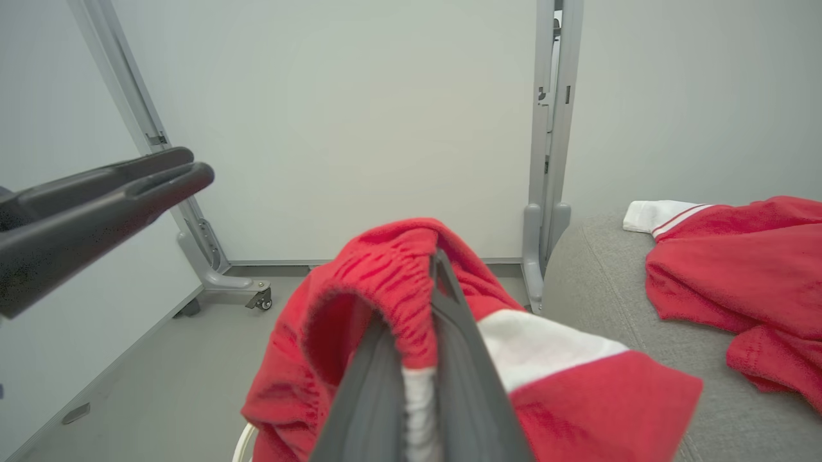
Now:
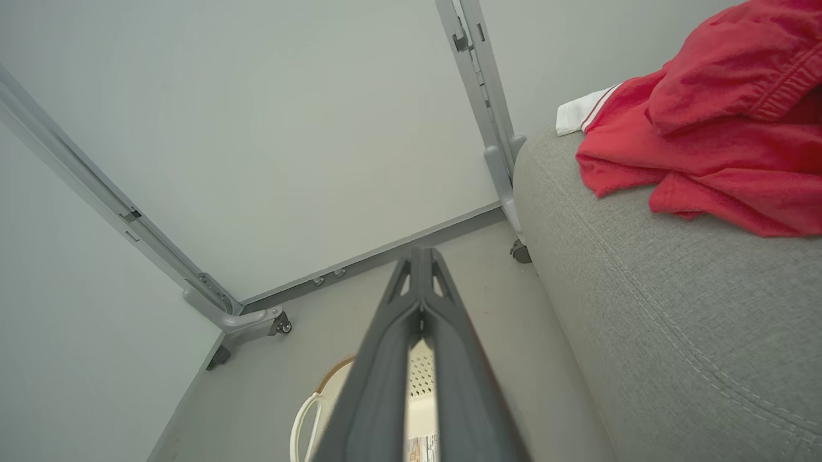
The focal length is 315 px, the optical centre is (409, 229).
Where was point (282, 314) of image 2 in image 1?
[267, 290]
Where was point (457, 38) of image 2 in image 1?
[542, 91]
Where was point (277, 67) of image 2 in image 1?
[357, 52]
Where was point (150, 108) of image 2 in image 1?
[218, 45]
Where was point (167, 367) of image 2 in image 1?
[135, 303]
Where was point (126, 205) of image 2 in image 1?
[156, 127]
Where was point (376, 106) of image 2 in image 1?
[438, 125]
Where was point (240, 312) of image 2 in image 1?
[225, 271]
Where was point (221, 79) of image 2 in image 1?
[298, 44]
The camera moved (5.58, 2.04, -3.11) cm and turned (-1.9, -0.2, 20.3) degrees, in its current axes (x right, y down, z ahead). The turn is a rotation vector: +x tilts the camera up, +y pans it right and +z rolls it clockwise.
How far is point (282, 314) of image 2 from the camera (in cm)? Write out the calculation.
Match in image 1: (267, 290)
Lens distortion: small
Corrected for the turn = (267, 290) rotated by (1.9, 0.2, -20.3) degrees = (297, 324)
Shift in x = 297 - 282 = 15 px
Pixels from centre = 297 - 409 = -112 px
Depth = (focal length * move right - pixels from centre * move ahead) / shift = (315 * 5.58 - (-112) * (-3.11)) / 15 = (1757.7 - 348.32) / 15 = 1409.38 / 15 = 94.0 cm
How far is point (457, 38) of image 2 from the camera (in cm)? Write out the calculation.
Match in image 1: (542, 91)
Lens distortion: small
Corrected for the turn = (542, 91) rotated by (1.9, 0.2, -20.3) degrees = (487, 40)
Shift in x = 487 - 457 = 30 px
Pixels from centre = 487 - 409 = 78 px
Depth = (focal length * move right - pixels from centre * move ahead) / shift = (315 * 5.58 - 78 * (-3.11)) / 30 = (1757.7 - (-242.58)) / 30 = 2000.28 / 30 = 66.7 cm
